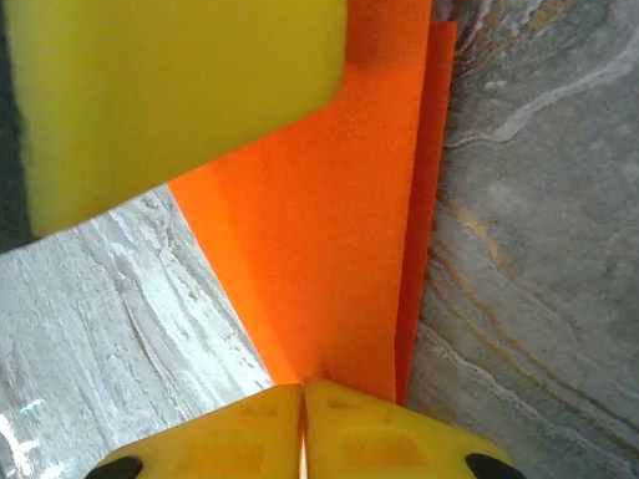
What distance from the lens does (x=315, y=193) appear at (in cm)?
8.3

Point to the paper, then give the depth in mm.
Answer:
(335, 245), 83 mm

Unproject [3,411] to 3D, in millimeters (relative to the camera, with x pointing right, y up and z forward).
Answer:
(-170, -93, 256)

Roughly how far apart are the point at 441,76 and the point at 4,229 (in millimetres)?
56

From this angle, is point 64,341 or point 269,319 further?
point 64,341

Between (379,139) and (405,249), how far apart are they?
0.017 meters

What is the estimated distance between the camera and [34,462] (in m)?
0.235

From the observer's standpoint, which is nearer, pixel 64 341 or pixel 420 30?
pixel 420 30

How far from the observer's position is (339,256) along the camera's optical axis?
8.3cm

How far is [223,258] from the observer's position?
0.105 meters

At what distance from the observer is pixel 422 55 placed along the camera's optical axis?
6.7cm

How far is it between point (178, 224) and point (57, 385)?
0.121 metres

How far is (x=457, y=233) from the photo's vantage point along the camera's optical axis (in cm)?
7.3

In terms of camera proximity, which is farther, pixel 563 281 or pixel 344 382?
pixel 344 382

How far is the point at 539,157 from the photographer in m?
0.064

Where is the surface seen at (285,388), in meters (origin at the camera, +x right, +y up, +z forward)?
(-0.006, -0.026, 0.086)

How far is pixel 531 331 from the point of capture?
0.069 meters

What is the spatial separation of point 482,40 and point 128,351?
131 mm
